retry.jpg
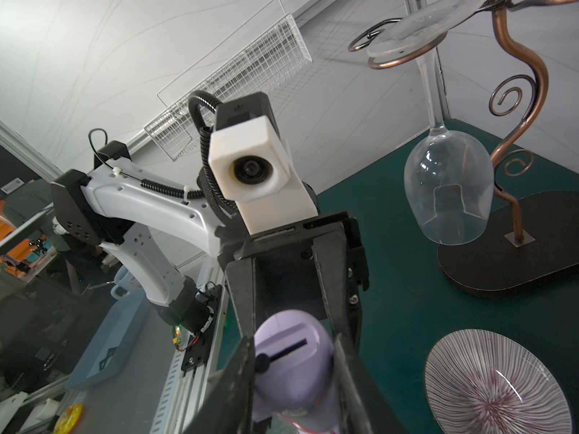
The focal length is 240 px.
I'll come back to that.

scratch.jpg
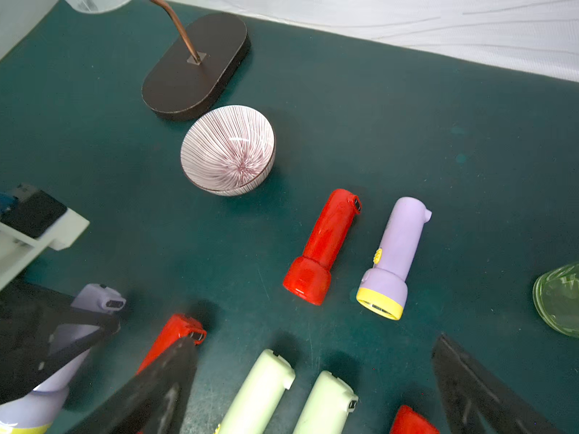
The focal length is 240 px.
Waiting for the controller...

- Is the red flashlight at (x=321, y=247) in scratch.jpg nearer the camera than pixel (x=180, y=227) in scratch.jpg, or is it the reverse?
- the red flashlight at (x=321, y=247) in scratch.jpg
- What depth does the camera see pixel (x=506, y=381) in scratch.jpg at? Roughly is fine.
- ~0.22 meters
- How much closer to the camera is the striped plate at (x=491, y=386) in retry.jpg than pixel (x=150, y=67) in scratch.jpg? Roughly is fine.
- 0.19 meters
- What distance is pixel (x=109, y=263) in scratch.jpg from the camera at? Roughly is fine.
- ~0.33 meters
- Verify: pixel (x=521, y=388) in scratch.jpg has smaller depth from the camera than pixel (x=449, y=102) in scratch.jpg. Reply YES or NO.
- YES
